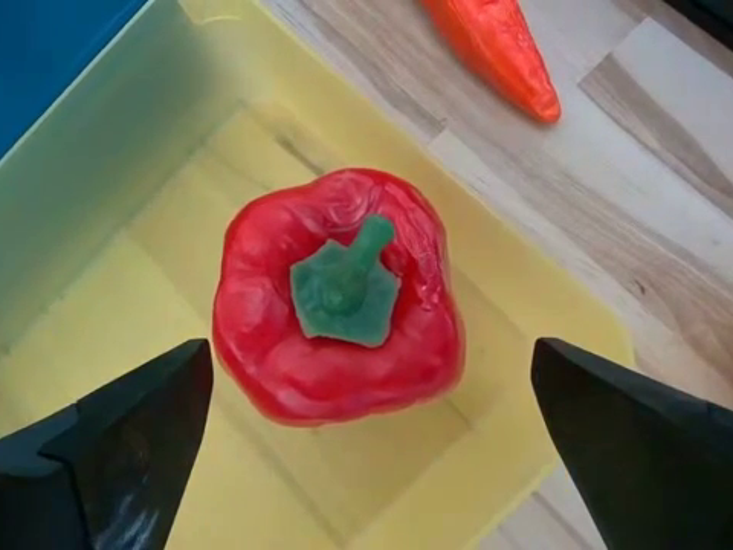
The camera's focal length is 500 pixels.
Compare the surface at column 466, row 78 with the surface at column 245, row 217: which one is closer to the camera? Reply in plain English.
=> That would be the surface at column 245, row 217.
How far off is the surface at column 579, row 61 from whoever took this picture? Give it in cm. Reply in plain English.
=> Estimated at 21 centimetres.
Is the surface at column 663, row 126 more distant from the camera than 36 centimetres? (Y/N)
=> N
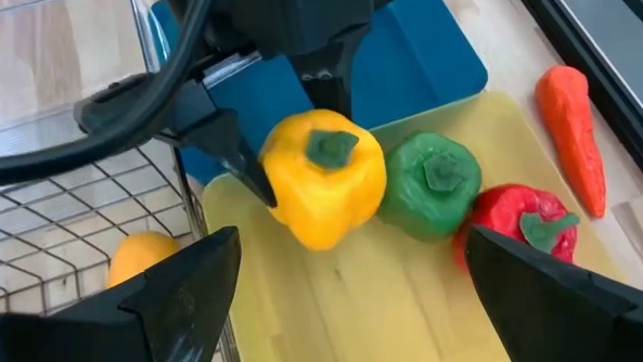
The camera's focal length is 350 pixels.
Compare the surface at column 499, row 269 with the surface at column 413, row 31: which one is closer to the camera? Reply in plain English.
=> That would be the surface at column 499, row 269.
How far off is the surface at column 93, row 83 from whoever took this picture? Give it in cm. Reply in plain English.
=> Estimated at 36 centimetres.
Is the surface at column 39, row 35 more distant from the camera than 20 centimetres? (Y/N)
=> Y
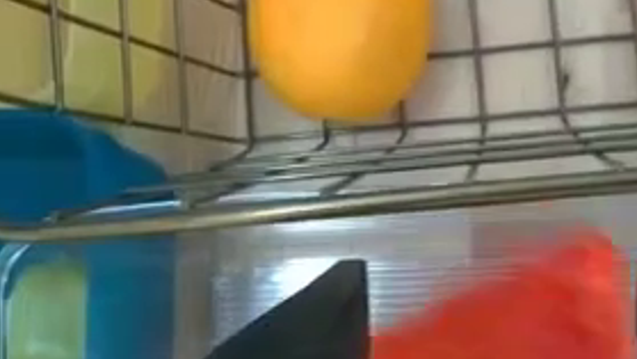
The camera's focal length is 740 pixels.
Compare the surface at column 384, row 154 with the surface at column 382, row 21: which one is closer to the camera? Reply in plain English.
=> That would be the surface at column 382, row 21.
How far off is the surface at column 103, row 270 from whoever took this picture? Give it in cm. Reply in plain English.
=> Estimated at 23 centimetres.
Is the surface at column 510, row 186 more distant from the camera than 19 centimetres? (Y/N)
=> N
